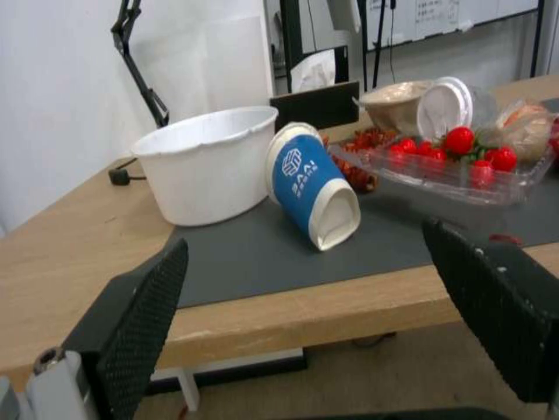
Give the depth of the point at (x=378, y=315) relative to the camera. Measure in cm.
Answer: 23.2 centimeters
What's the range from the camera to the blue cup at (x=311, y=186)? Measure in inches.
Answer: 11.6 inches
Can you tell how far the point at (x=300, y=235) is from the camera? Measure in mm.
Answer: 335 millimeters
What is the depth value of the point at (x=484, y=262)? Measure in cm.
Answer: 8.5 centimeters
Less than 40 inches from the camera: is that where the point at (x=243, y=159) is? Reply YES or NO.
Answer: YES
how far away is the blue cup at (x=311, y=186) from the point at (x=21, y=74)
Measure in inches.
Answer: 35.9 inches
